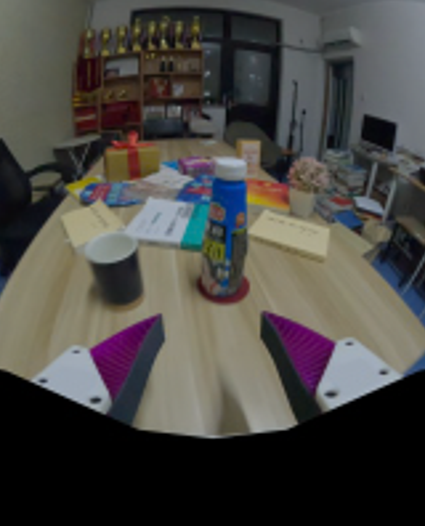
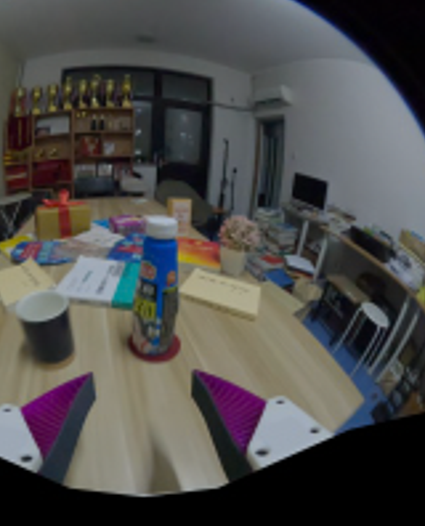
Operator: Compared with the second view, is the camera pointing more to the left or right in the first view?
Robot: left
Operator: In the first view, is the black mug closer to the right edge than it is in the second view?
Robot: yes
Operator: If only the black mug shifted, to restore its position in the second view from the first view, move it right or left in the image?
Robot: left
